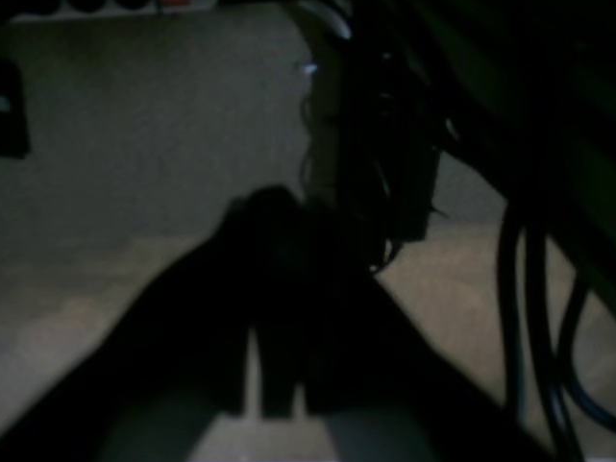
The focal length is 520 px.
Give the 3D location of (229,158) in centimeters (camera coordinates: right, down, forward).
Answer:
(-10.9, -9.8, 71.1)

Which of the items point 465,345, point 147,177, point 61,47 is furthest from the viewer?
point 465,345

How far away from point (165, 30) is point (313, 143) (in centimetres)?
22.9

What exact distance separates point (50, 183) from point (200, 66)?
27.7 cm

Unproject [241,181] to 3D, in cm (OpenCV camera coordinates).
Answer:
(-9.4, -6.9, 73.0)

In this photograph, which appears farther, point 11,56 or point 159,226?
point 159,226

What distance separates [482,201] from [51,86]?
616mm

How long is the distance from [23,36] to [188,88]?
202 millimetres

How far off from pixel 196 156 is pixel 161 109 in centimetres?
7.6

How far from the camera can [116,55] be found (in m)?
0.630

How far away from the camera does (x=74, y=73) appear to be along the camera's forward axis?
638 mm

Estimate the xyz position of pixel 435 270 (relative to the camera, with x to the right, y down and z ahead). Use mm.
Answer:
(203, 65, 857)

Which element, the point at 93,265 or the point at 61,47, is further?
the point at 93,265

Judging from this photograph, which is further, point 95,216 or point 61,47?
point 95,216

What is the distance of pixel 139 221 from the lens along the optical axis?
0.756m

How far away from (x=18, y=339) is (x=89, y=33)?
55.1cm

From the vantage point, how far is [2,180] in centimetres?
70.9

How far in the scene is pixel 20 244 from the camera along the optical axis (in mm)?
766

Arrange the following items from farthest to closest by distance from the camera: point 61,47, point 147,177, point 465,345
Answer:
point 465,345 > point 147,177 > point 61,47

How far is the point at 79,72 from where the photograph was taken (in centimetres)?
63.9

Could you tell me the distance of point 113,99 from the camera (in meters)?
0.659

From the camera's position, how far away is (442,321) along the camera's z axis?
2.991ft

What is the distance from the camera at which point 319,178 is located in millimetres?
734
